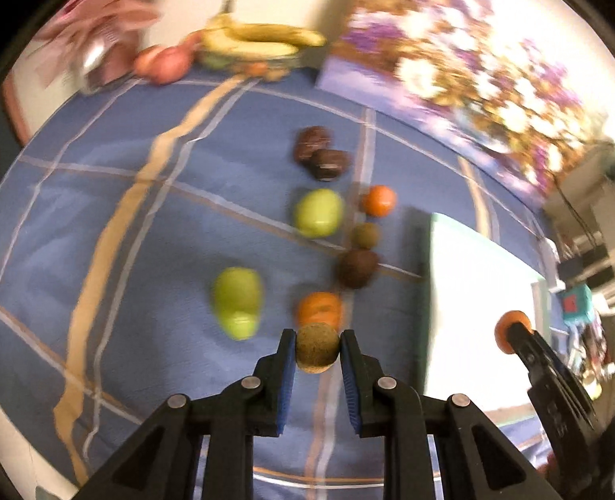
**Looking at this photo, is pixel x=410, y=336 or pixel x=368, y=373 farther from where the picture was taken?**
Pixel x=410, y=336.

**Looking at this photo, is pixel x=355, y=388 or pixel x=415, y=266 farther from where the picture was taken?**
Pixel x=415, y=266.

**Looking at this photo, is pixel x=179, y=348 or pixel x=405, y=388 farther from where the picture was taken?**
Pixel x=179, y=348.

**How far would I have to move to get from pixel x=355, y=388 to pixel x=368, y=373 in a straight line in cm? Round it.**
Approx. 1 centimeter.

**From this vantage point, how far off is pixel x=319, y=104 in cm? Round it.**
Approx. 32 centimeters.

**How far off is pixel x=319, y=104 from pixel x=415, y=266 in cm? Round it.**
Approx. 27 centimeters.

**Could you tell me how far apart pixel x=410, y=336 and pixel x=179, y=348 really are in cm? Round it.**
Approx. 21 centimeters.

